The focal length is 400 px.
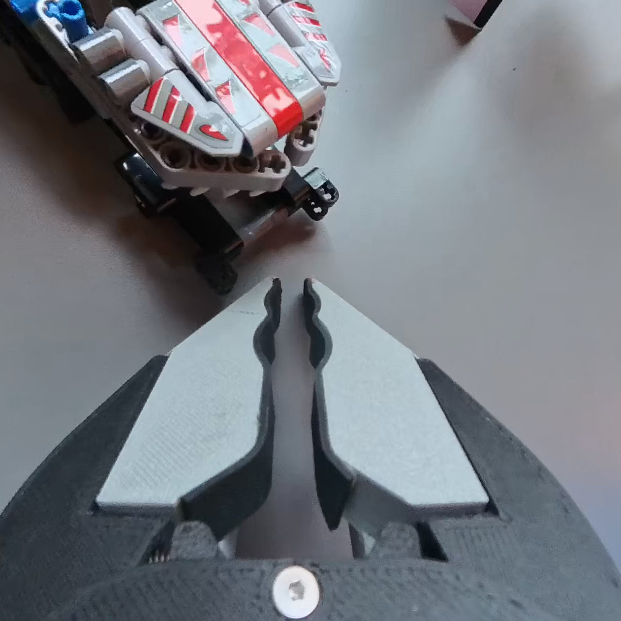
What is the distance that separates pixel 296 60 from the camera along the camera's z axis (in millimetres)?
94

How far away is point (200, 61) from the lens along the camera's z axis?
8.7 cm

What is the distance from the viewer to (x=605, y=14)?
241mm

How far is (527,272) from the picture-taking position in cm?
18.7

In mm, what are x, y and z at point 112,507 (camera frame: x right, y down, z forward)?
(-32, 32, 61)

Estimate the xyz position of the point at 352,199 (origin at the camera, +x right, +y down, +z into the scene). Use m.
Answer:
(0.017, -0.047, 0.172)

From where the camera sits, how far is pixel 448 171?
0.617ft

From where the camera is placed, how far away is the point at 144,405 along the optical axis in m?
0.08

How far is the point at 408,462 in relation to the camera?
71 millimetres

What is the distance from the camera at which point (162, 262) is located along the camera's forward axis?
14.5 centimetres

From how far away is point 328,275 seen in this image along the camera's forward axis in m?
0.16

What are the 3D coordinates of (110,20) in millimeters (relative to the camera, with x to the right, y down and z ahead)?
(-42, -61, 84)

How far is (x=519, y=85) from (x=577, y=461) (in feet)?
0.60
